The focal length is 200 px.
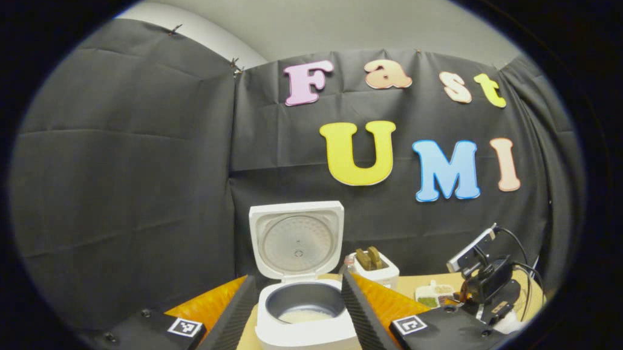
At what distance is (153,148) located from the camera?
620 millimetres

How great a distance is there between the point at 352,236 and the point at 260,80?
1.200 metres

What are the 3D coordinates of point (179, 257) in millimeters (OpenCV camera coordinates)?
(-588, 406, 641)

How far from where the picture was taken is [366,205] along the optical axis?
0.869m

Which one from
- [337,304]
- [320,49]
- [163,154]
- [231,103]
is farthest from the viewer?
[320,49]

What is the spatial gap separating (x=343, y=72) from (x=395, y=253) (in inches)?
44.91

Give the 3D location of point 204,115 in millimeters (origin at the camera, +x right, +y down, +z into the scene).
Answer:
(-576, -389, 904)

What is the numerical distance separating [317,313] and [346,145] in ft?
2.644

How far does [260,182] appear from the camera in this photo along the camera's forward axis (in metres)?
0.998

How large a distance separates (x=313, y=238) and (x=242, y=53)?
9.138ft

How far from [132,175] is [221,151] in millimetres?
536

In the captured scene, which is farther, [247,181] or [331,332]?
[247,181]

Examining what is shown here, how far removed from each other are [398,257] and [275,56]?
3.270m

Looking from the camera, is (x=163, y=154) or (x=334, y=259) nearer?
(x=334, y=259)

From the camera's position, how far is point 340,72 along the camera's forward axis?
38.45 inches

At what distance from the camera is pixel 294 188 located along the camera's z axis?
0.956 meters

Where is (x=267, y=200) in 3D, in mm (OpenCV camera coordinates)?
(-229, 153, 981)

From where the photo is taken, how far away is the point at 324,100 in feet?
3.196

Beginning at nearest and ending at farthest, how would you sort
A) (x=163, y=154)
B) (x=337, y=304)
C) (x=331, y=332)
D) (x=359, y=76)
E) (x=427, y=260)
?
(x=331, y=332), (x=337, y=304), (x=163, y=154), (x=427, y=260), (x=359, y=76)

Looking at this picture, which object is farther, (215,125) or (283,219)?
(215,125)

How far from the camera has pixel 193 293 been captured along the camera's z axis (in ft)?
2.068

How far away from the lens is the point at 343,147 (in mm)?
909

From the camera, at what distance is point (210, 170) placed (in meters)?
0.912
